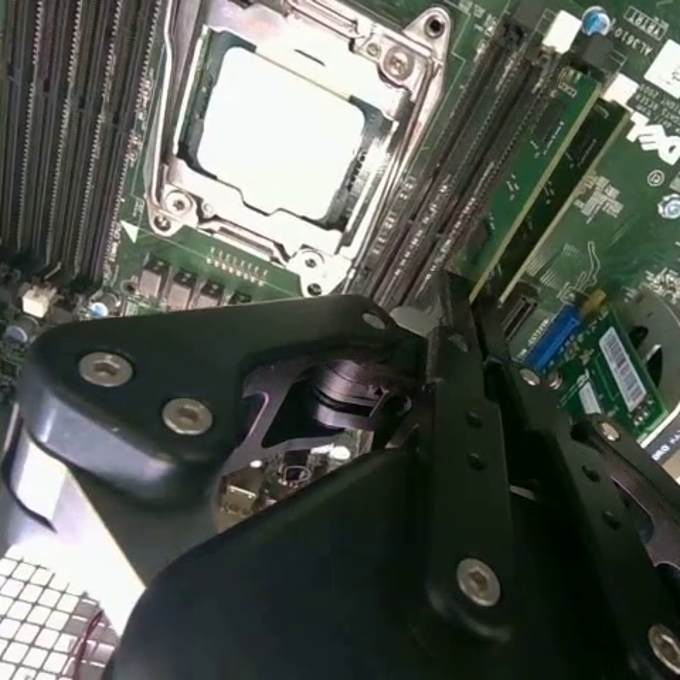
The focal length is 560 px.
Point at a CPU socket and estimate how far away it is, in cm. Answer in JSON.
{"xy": [289, 131], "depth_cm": 16.6}
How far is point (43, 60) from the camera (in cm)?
16.2
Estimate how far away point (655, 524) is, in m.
0.105
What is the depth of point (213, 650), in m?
0.053
